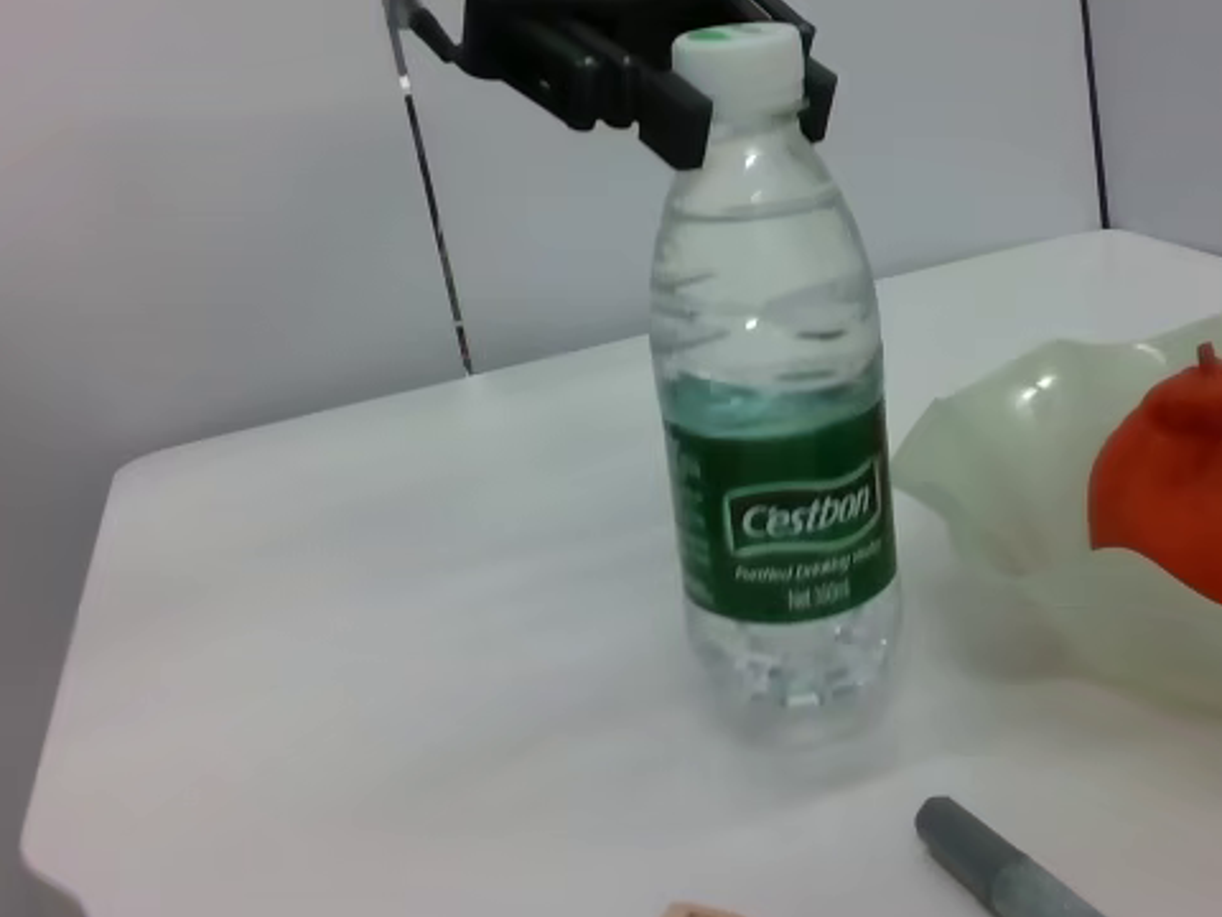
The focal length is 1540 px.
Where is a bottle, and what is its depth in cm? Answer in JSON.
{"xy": [767, 345], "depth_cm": 38.8}
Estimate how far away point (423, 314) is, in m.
0.873
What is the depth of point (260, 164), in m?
0.827
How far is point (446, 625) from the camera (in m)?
0.553
